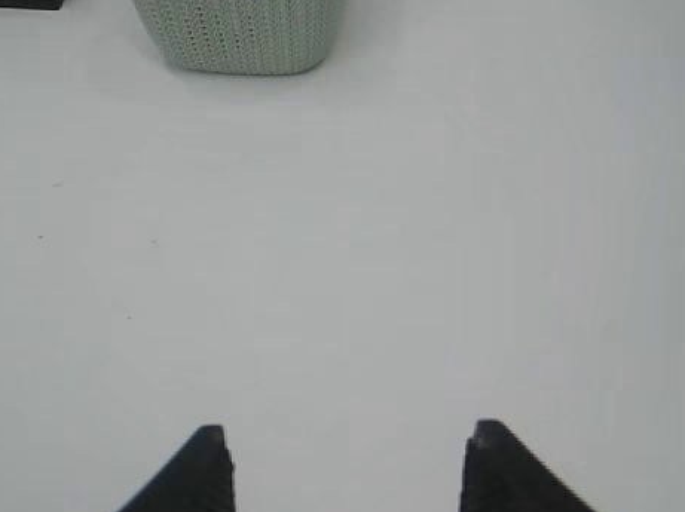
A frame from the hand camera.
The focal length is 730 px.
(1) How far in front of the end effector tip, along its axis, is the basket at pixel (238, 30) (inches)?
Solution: 16.4
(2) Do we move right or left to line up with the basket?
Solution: left
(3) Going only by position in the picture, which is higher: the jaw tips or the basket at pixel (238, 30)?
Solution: the basket at pixel (238, 30)
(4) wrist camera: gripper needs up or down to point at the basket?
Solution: up
